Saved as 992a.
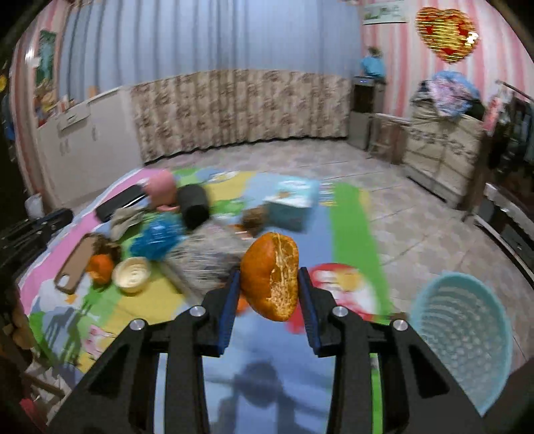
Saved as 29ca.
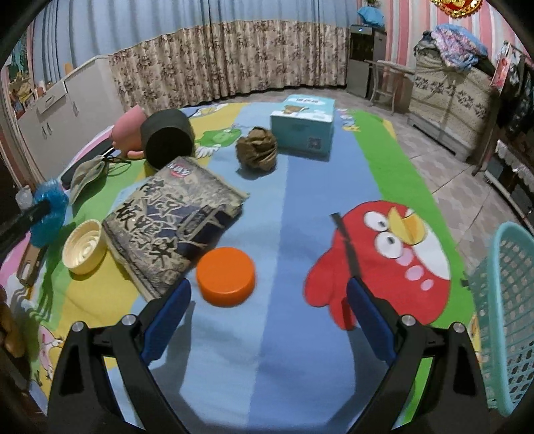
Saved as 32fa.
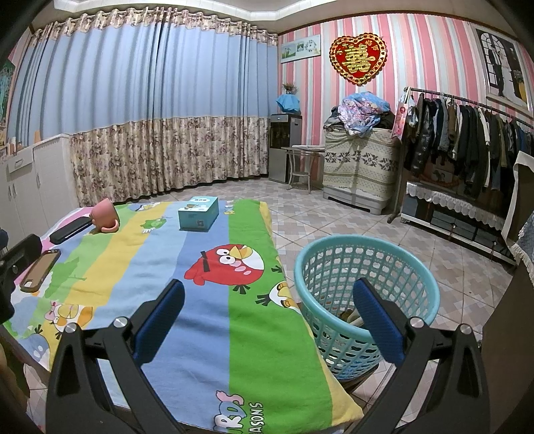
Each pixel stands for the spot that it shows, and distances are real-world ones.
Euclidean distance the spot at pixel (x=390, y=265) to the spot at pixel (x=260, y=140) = 303 centimeters
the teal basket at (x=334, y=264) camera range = 41 centimeters
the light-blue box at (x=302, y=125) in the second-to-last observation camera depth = 21 centimeters
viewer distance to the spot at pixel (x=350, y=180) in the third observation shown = 203 centimeters
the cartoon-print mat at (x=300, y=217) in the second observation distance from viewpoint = 17 centimeters
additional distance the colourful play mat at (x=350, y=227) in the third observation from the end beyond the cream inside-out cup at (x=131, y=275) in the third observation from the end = 10 centimeters
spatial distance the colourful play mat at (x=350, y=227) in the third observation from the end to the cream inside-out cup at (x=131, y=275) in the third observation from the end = 39 centimeters
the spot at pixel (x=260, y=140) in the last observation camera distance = 306 centimeters
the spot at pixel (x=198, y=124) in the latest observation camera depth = 241 centimeters
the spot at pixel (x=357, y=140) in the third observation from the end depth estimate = 255 centimeters
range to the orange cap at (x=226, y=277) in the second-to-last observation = 12 centimeters
